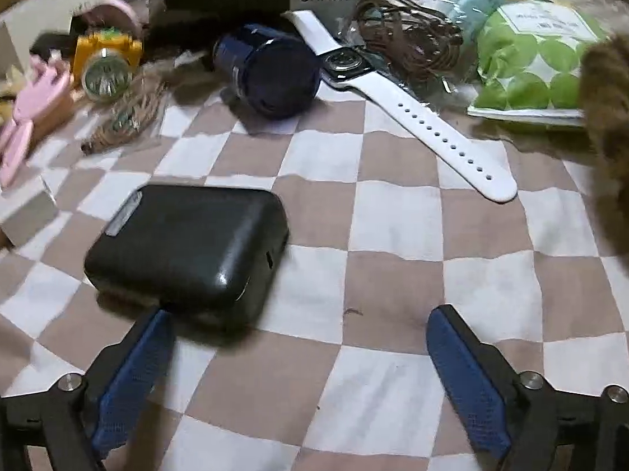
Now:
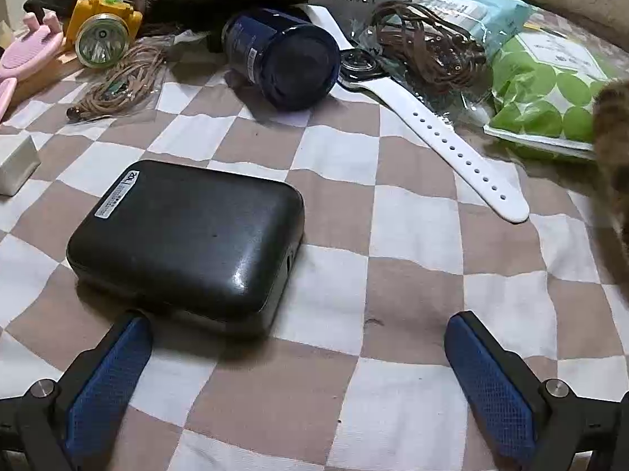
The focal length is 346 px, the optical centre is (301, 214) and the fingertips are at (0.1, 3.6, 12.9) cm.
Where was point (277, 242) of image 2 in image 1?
[253, 244]
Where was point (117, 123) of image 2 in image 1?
[127, 152]
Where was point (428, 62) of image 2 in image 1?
[407, 52]
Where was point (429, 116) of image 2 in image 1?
[414, 104]
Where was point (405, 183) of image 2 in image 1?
[386, 176]
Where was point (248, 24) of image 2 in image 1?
[230, 43]
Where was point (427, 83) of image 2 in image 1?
[409, 72]
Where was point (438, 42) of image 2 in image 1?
[416, 30]
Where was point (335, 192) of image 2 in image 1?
[318, 192]
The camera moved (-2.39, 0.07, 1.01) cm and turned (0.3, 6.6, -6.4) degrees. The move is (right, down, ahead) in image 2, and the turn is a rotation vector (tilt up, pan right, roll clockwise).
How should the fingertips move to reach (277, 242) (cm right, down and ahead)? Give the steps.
In image 1: (253, 244)
Lens distortion: small
Without the rotation = (253, 244) rotated by (-0.3, -6.6, 6.4) degrees = (208, 239)
Parallax in x = 208 − 277 = -69 px
Pixels from centre = 208 − 301 = -93 px
Depth = (focal length × move right − pixels from centre × move ahead) / parallax = (346 × (-2.39) − (-93) × 1.01) / (-69) = (-826.94 − (-93.93)) / (-69) = -733.01 / (-69) = 10.6 cm
Right of the camera = (x − centre x) × depth / focal length = (277 − 301) × 10.6 / 346 = -0.7 cm
Down from the camera = (y − centre y) × depth / focal length = (242 − 214) × 10.6 / 346 = 0.9 cm
From the fingertips = (right, down, depth) − fingertips = (-0.7, 0.9, 10.6) − (0.1, 3.6, 12.9) = (-0.8, -2.7, -2.3) cm
Between the fingers? no
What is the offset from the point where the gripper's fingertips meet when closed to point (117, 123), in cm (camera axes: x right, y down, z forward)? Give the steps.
In image 1: (127, 152)
Lens distortion: large, but it has little effect on this depth
Without the rotation = (127, 152) rotated by (-0.3, -6.6, 6.4) degrees = (83, 127)
Parallax in x = 83 − 117 = -34 px
Pixels from centre = 83 − 301 = -218 px
Depth = (focal length × move right − pixels from centre × move ahead) / parallax = (346 × (-2.39) − (-218) × 1.01) / (-34) = (-826.94 − (-220.18)) / (-34) = -606.76 / (-34) = 17.8 cm
Right of the camera ≈ -10.8 cm
Down from the camera ≈ -5.4 cm
From the fingertips = (right, down, depth) − fingertips = (-10.8, -5.4, 17.8) − (0.1, 3.6, 12.9) = (-10.9, -9.0, 4.9) cm
Between the fingers? no
